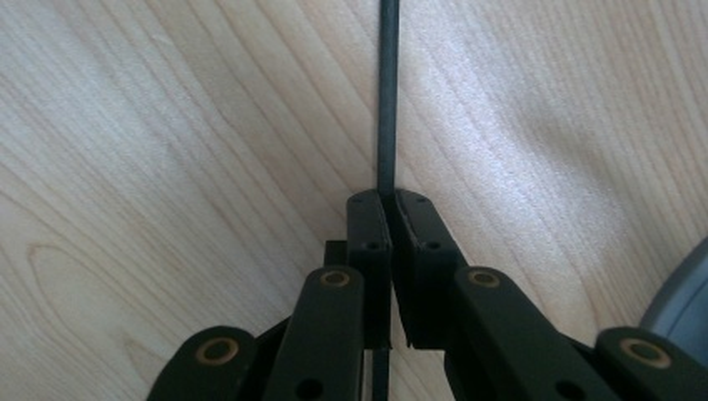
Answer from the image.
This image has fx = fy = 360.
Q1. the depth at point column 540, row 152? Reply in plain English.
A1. Depth: 10.3 cm.

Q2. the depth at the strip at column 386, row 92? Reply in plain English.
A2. Depth: 9.9 cm.

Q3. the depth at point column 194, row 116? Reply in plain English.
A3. Depth: 10.3 cm.

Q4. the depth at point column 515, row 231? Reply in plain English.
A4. Depth: 10.9 cm.

